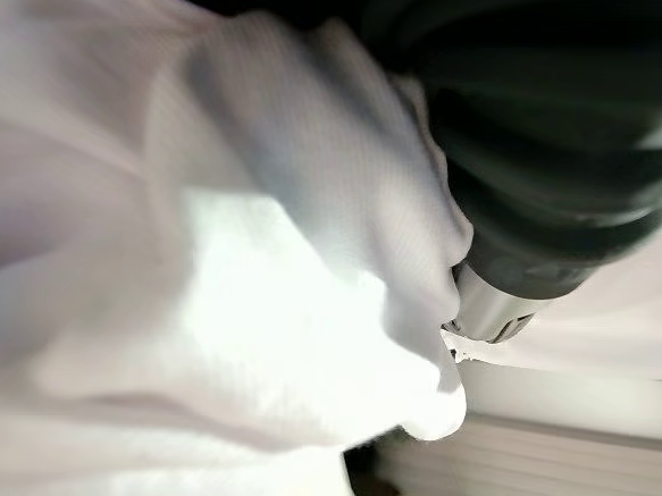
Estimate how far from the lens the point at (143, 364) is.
6.3 cm

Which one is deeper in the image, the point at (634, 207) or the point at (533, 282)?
the point at (533, 282)

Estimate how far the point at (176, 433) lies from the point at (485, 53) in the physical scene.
8.5 cm

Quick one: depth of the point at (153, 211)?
6.4 cm

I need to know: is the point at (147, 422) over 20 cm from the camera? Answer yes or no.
no

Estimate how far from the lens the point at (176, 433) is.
6.9 cm

